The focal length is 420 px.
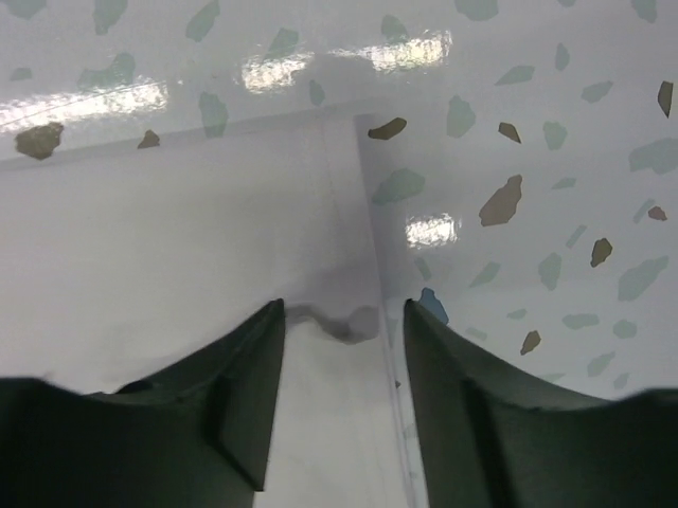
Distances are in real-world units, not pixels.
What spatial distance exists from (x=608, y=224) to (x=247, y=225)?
5.72 inches

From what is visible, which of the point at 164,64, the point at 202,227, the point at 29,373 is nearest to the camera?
the point at 164,64

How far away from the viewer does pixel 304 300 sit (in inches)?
6.91

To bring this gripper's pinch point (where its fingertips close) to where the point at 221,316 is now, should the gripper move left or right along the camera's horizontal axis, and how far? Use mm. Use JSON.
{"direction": "left", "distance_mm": 52}

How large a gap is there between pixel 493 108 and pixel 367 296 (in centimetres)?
8.7

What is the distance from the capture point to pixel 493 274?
0.571 feet

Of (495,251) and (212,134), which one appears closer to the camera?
(212,134)

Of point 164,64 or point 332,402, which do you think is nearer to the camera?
point 164,64

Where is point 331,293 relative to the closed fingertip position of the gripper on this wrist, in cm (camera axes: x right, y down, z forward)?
(-0.6, -0.4, 2.5)

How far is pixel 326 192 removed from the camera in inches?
6.27

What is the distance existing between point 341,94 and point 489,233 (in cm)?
7.9

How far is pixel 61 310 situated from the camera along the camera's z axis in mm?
173

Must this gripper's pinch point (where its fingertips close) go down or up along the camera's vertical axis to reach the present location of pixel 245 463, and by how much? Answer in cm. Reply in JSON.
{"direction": "down", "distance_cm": 3.0}

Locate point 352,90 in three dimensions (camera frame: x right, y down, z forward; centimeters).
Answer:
(0.2, -6.0, 14.6)

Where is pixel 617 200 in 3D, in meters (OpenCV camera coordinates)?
(0.107, -0.024, 0.164)

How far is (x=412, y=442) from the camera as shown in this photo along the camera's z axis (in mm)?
206

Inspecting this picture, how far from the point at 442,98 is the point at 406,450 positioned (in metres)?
0.164

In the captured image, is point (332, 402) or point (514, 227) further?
point (332, 402)

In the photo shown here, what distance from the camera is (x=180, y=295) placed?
173mm

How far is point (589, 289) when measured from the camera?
178mm

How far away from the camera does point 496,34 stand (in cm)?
14.1

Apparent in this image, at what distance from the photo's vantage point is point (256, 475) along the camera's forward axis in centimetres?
11.1

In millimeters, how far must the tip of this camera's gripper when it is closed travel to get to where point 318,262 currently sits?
28

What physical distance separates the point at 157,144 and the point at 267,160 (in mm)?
40

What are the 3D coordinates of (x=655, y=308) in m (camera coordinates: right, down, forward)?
(0.137, 0.021, 0.183)

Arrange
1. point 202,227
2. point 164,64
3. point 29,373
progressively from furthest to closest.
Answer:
1. point 29,373
2. point 202,227
3. point 164,64

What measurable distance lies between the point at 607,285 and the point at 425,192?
9.2 centimetres
